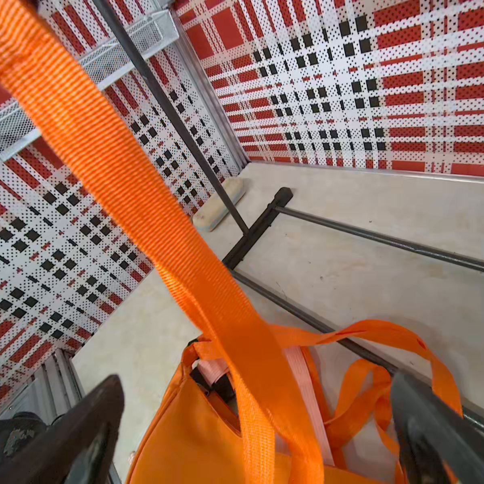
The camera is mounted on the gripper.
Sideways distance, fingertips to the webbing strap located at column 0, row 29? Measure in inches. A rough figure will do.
3 inches to the left.
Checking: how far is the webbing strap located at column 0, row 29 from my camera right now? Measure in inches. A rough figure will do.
3 inches.
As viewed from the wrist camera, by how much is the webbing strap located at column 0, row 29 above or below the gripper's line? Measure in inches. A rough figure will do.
4 inches up.
